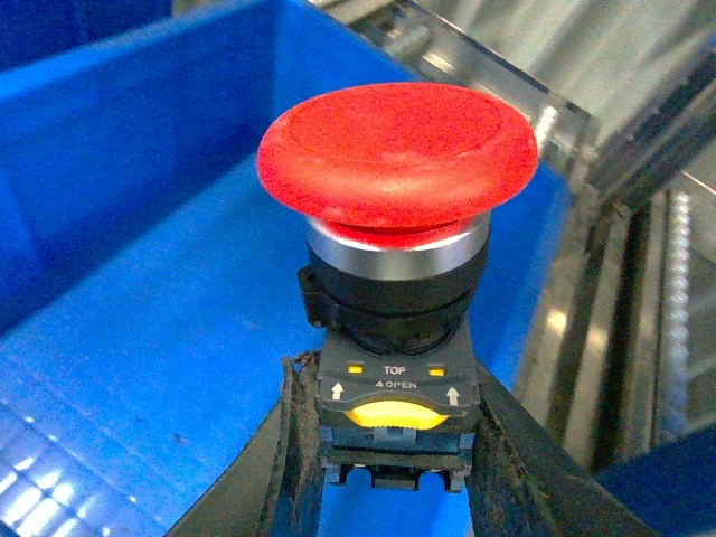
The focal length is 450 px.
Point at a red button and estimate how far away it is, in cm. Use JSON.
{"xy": [397, 168], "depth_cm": 6.2}
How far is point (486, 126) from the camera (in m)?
0.070
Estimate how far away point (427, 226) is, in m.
0.067
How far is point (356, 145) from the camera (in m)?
0.068
